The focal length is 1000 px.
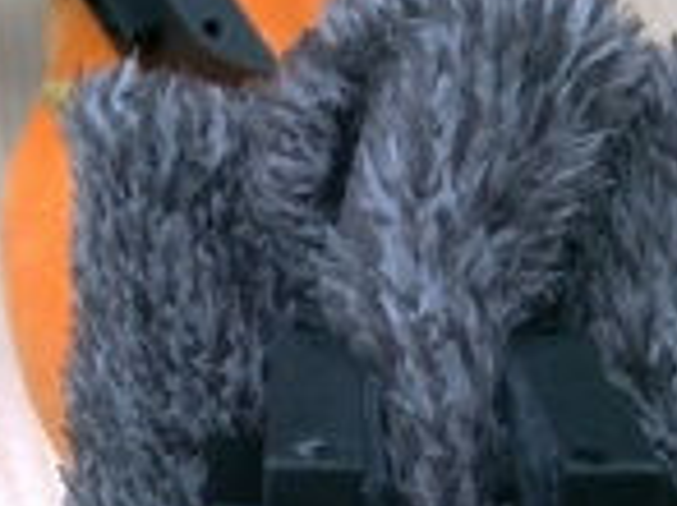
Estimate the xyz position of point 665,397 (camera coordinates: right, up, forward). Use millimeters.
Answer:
(29, -13, 89)

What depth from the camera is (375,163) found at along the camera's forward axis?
3.21 inches

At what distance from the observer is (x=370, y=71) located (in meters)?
0.083

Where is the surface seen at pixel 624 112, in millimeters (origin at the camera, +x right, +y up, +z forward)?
(25, 12, 88)

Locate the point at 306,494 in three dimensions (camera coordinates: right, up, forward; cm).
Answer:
(-0.2, -1.7, 6.9)

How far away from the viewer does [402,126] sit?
0.264ft

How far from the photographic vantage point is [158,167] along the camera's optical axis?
8.6 centimetres

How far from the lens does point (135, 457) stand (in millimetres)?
86

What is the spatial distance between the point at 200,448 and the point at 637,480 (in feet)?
0.122

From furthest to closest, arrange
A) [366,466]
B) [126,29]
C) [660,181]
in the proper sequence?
[126,29]
[660,181]
[366,466]

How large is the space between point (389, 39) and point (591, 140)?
20mm

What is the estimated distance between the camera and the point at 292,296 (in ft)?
0.288

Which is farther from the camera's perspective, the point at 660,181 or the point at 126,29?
the point at 126,29

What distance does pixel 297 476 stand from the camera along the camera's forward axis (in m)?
0.069

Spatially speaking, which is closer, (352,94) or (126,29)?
(352,94)

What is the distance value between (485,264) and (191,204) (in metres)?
0.026

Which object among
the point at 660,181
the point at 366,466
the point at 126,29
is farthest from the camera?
the point at 126,29

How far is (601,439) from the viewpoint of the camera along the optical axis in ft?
0.237

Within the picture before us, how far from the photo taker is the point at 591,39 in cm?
8.4

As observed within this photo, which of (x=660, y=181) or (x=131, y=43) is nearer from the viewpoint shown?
(x=660, y=181)

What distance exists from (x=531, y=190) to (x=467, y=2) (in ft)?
0.053
